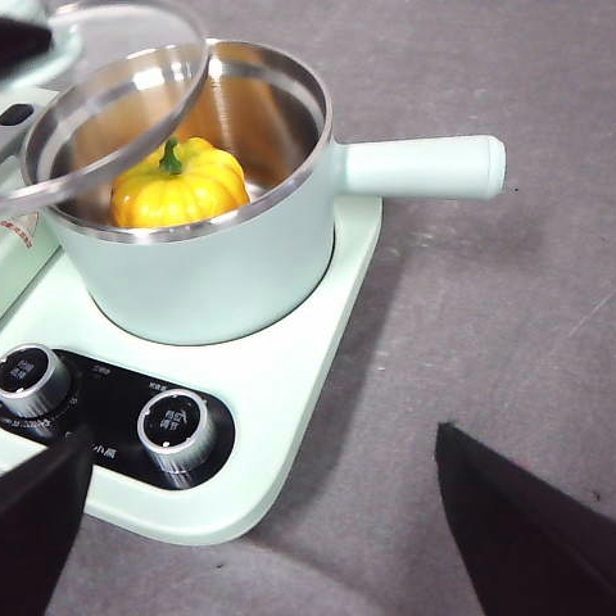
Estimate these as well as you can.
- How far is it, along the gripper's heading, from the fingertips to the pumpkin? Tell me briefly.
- Around 20.8 centimeters forward.
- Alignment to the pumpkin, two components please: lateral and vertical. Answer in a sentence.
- It needs 4.5 centimeters left and 2.1 centimeters up.
